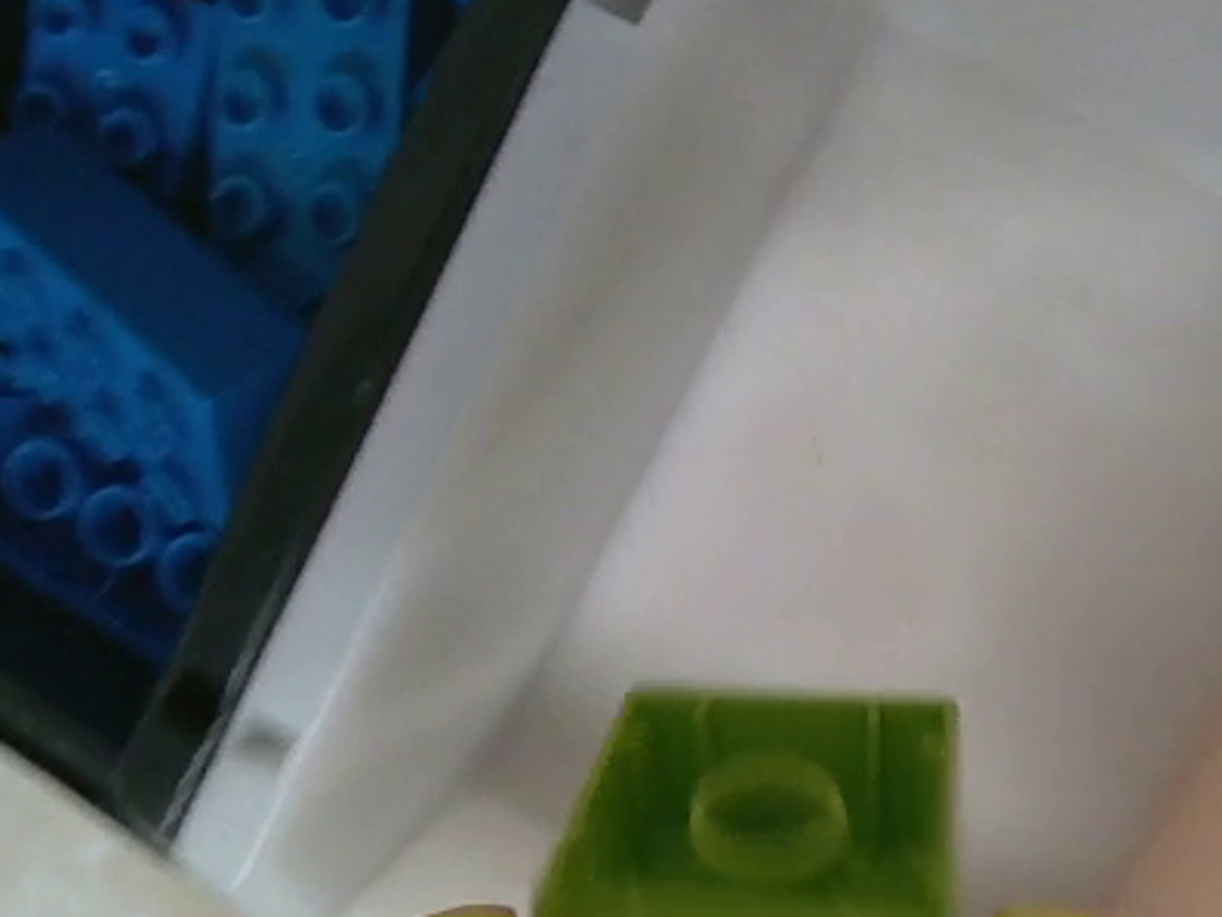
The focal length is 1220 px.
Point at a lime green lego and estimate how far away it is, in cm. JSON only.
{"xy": [758, 835], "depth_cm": 10.4}
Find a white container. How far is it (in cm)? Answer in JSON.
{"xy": [1054, 407], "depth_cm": 18.7}
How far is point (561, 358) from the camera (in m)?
0.136
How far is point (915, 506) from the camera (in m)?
0.192
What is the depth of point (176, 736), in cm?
13.5
